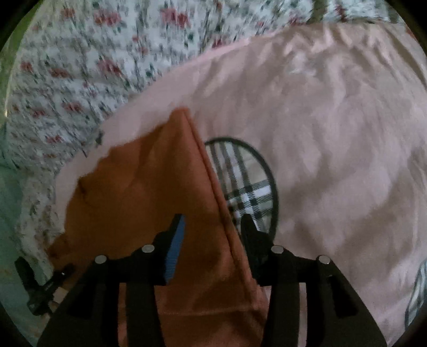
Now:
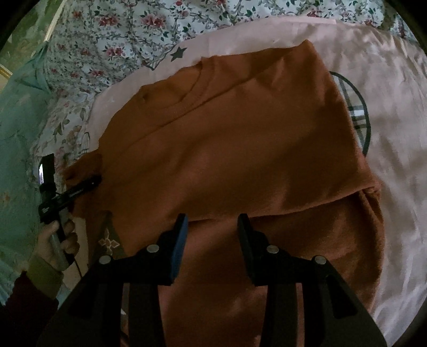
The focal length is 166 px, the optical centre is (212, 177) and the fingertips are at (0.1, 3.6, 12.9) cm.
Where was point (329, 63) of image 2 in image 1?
[223, 124]
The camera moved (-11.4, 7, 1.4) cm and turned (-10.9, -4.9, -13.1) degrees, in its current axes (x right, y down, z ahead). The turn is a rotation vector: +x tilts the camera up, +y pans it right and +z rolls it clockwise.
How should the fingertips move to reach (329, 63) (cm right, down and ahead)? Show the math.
Match in image 1: (223, 124)
Lens distortion: too large to triangulate
Estimated depth ~ 13.7 cm
Right of the camera ~ 15.6 cm
Down from the camera ~ -15.2 cm
From the fingertips = (right, down, depth) - fingertips = (15.6, -15.2, 13.7) - (0.1, 3.6, 12.9) = (15.5, -18.8, 0.8) cm
If I closed now, would that point be between the fingertips? no
